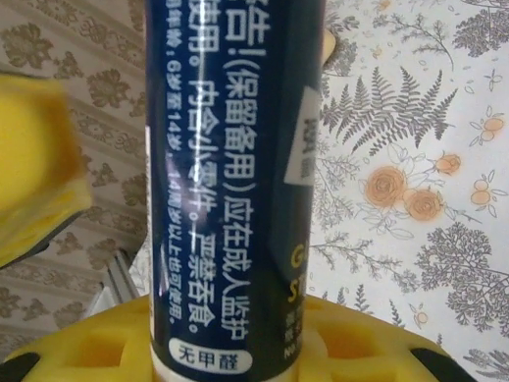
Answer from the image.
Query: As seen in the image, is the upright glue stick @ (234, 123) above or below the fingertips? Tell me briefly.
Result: In the image, the upright glue stick @ (234, 123) is above the fingertips.
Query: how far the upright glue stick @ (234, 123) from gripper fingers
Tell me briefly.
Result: Measured from the fingertips, the upright glue stick @ (234, 123) is 2.5in away.
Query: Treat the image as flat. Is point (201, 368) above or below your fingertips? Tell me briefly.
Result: In the image, point (201, 368) is below the fingertips.
